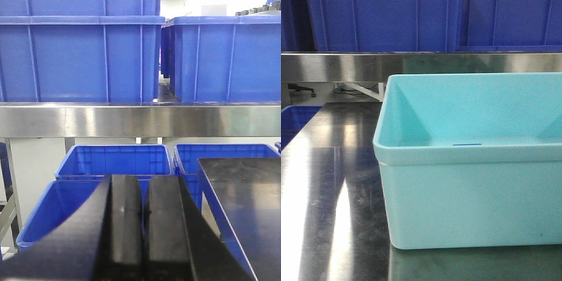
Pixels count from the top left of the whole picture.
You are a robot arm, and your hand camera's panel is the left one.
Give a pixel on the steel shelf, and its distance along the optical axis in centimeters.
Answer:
[129, 120], 54.2 centimeters

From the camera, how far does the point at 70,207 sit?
101.2cm

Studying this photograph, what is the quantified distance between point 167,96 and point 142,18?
0.580ft

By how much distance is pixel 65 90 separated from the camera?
57.9 centimetres

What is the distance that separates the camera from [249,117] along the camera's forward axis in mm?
559

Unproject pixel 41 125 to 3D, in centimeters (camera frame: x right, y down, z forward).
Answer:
(-17.7, -2.6, 53.4)

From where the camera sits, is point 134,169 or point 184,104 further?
point 134,169

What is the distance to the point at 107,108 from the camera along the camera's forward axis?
1.746 feet

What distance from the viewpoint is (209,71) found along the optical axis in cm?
58.7

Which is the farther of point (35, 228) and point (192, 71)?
point (35, 228)

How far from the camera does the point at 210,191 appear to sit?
486mm

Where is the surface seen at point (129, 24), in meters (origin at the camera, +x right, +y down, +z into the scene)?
(-0.021, -0.207, 0.528)

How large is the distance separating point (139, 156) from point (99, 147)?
0.584 feet

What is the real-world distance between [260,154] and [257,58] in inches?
27.93

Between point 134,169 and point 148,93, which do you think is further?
point 134,169

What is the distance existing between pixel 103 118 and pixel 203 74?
21.5 cm

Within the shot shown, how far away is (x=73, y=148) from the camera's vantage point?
50.04 inches

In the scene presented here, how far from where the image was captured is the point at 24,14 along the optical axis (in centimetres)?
53.1

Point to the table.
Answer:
(274, 209)
